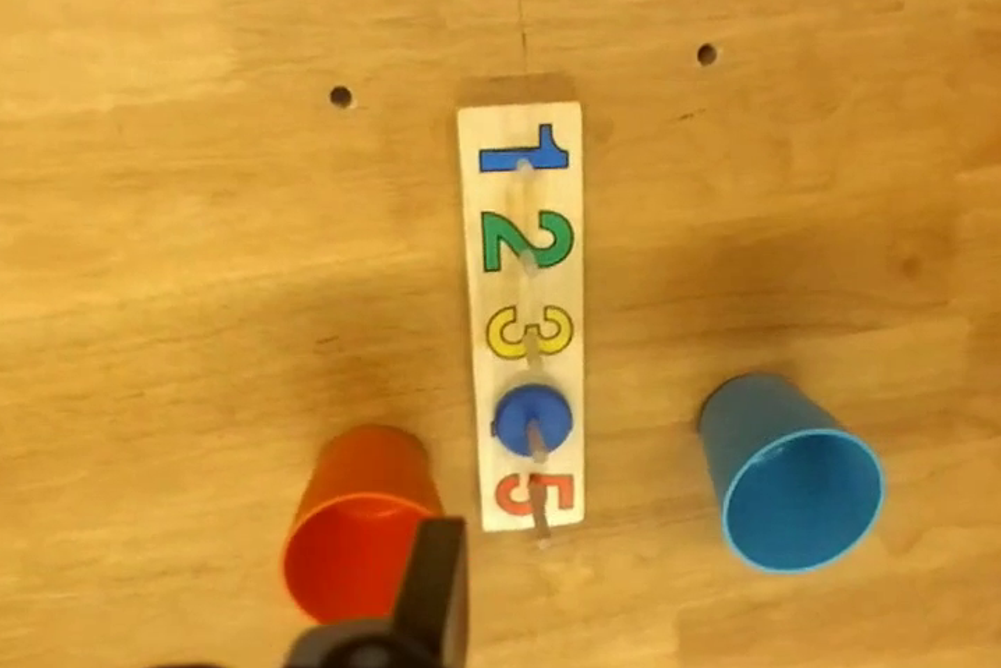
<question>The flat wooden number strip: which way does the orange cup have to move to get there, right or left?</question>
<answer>right</answer>
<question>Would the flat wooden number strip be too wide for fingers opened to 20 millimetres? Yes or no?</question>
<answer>Yes.</answer>
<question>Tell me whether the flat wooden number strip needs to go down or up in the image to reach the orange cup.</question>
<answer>down</answer>
